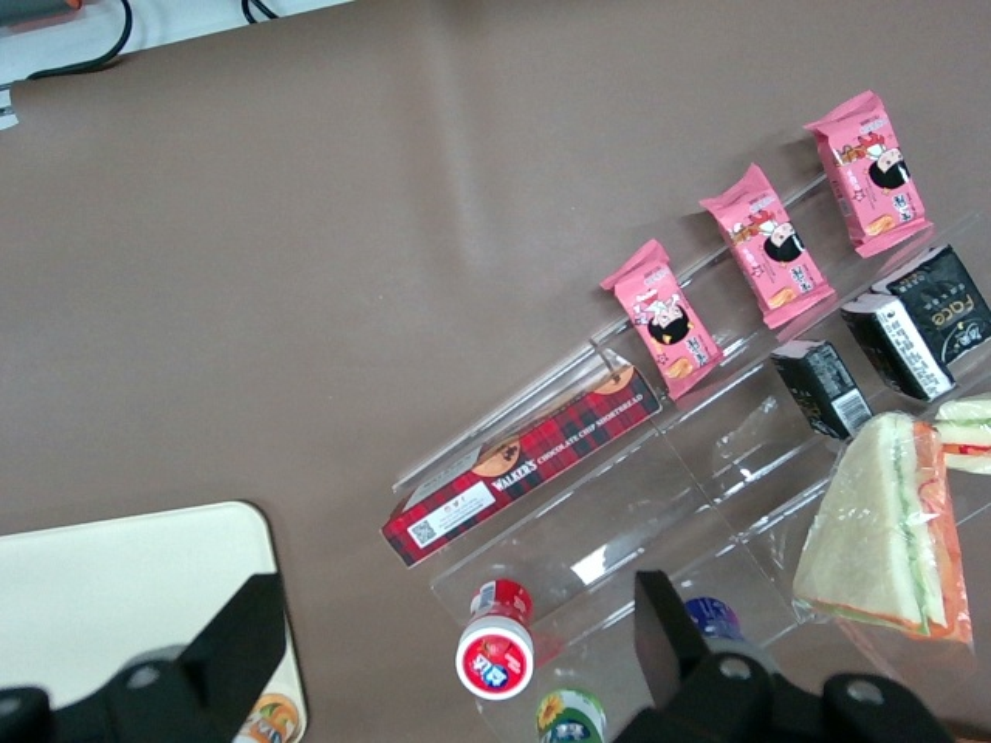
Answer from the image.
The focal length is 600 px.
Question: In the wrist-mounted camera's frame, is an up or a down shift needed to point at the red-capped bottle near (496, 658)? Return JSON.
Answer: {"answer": "down"}

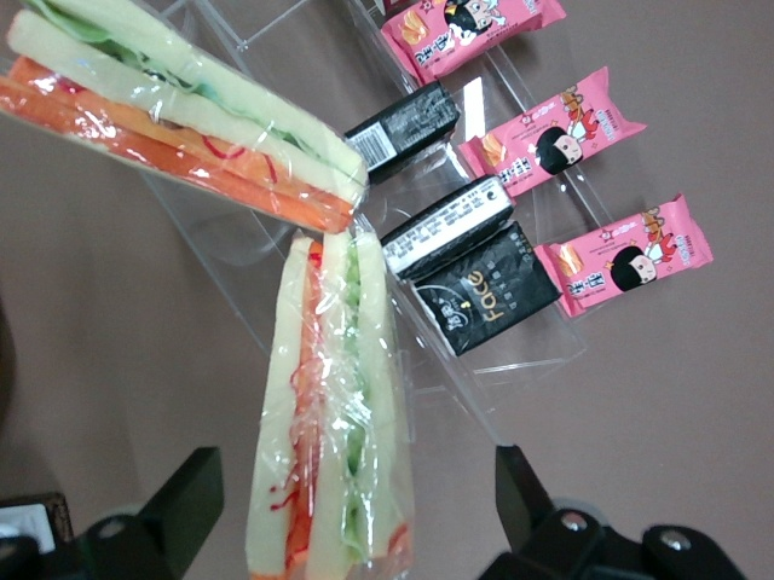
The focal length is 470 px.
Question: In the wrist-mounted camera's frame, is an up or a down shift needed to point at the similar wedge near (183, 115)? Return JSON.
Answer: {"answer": "up"}

